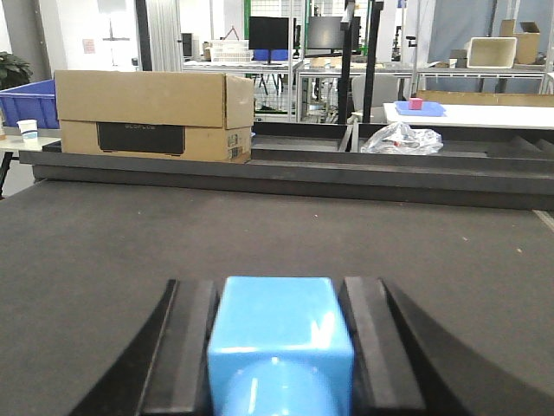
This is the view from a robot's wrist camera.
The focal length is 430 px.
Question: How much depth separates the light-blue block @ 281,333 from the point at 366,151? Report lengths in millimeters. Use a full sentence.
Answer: Subtracting the depth of the light-blue block @ 281,333 from that of the point at 366,151 gives 1527 mm.

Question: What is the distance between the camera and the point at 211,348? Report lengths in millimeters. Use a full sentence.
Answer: The point at 211,348 is at a depth of 86 mm.

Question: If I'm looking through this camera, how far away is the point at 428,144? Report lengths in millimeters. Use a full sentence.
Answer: From the lens, the point at 428,144 is about 1612 mm away.

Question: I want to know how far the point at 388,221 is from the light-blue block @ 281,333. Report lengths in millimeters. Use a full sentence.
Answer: The 3D distance between the point at 388,221 and the light-blue block @ 281,333 comes to 847 mm.

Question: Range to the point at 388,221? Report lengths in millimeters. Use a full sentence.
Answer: From the viewpoint of this photo, the point at 388,221 is 903 mm away.

